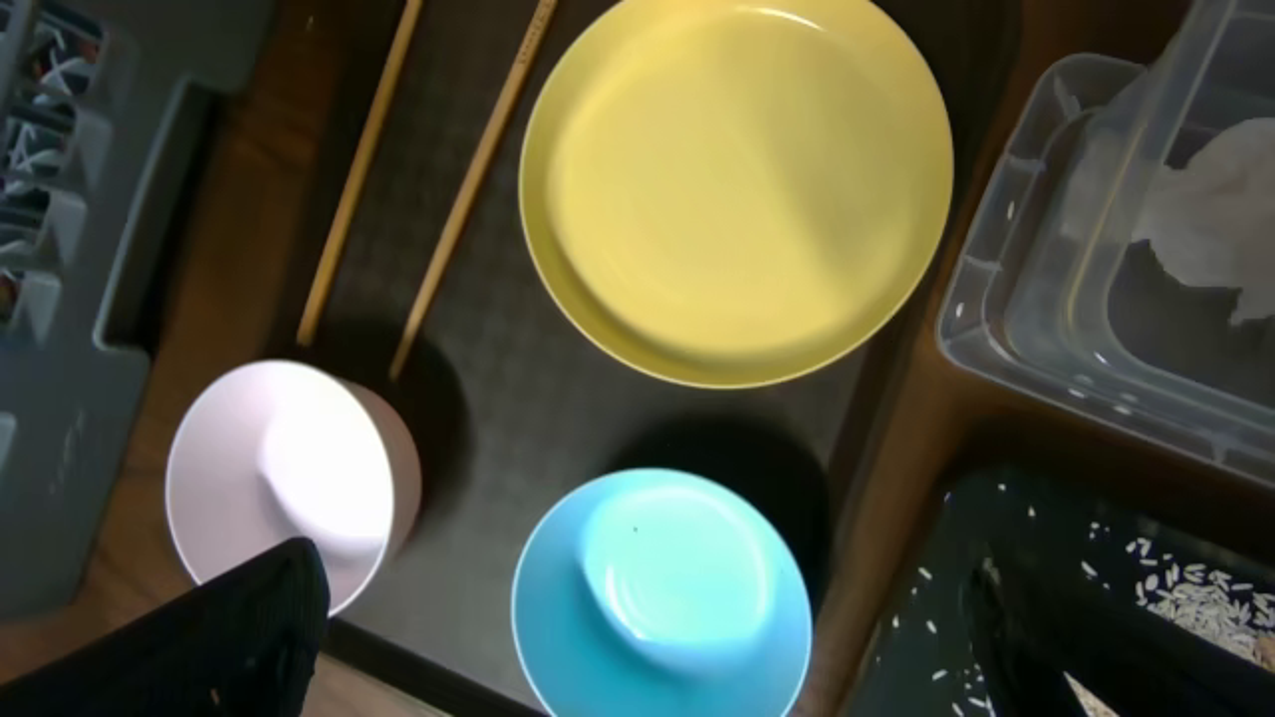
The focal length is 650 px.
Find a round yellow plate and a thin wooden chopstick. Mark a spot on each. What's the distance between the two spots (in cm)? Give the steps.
Round yellow plate: at (738, 178), depth ≈ 29.7 cm
Thin wooden chopstick: at (503, 110), depth ≈ 32.0 cm
Offset across the image ≈ 12.0 cm
Depth offset = 32.0 - 29.7 = 2.3 cm
Total distance = √(offset across the image² + depth offset²) = √(12.0² + 2.3²) = 12.2 cm
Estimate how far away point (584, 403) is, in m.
0.31
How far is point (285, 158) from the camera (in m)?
0.35
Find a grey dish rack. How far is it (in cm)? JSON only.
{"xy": [116, 66], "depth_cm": 29.1}
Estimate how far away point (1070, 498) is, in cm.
26.6
